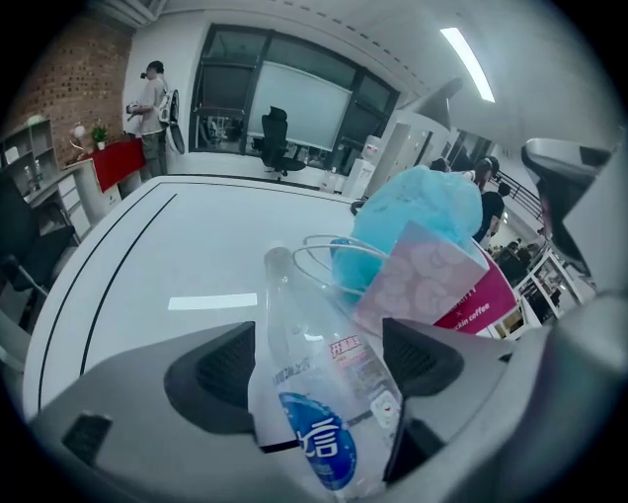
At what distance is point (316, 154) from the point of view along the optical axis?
257.9 cm

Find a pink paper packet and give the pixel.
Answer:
(417, 280)

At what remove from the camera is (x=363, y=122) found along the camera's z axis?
2.312m

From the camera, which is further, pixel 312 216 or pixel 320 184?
pixel 320 184

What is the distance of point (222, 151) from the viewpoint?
2008 mm

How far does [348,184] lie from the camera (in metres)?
2.691

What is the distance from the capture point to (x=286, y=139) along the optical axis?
222.6 centimetres

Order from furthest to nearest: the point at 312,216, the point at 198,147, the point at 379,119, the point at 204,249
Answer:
the point at 379,119
the point at 198,147
the point at 312,216
the point at 204,249

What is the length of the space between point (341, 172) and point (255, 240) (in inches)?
129.68

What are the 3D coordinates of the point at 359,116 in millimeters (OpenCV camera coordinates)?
(871, -2588, 2212)

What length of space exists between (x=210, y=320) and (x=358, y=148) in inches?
139.73

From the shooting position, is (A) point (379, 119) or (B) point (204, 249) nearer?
(B) point (204, 249)

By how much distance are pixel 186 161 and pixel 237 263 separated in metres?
2.860

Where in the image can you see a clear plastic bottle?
(298, 335)

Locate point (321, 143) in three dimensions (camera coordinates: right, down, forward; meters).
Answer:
(0.135, -2.018, 2.450)

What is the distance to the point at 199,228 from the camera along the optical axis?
6.93 inches

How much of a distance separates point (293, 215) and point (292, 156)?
2599 millimetres

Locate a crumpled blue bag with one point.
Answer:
[417, 210]

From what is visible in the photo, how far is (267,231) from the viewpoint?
216mm

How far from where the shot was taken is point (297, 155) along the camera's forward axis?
6.824ft
